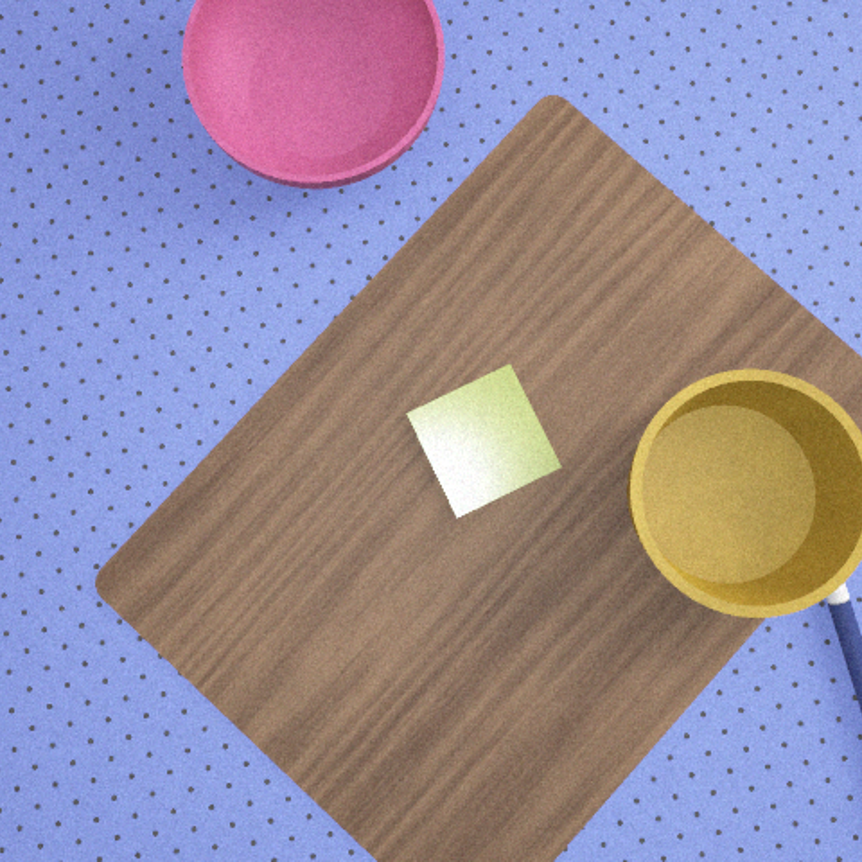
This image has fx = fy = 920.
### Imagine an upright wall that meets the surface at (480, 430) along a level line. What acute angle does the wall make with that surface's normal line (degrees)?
0 deg.

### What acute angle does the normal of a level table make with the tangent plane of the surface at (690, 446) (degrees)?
90 deg.

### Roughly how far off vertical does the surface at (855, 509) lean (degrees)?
11 deg.

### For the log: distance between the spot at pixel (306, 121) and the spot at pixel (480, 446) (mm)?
163 mm.

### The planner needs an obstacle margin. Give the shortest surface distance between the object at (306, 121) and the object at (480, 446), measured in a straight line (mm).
96 mm.

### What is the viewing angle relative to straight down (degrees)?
5 deg.

